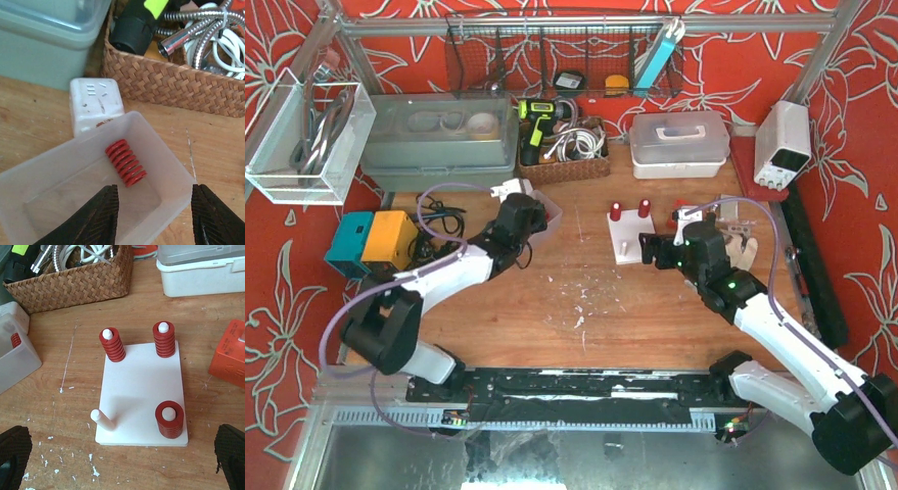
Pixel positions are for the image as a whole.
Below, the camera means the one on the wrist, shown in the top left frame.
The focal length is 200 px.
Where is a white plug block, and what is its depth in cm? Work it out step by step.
Pixel: (96, 102)
Endpoints: (70, 108), (120, 98)
Span in pixels = √((120 - 70)² + (108 - 98)²) = 51 px
Actual span ≈ 5.8 cm
Depth = focal length · actual span / span in pixels = 200 · 5.8 / 51 = 22.7 cm
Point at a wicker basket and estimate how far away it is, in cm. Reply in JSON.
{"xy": [190, 82], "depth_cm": 28.3}
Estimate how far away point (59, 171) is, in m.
0.204
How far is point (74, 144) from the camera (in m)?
0.188
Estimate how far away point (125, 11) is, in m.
0.246
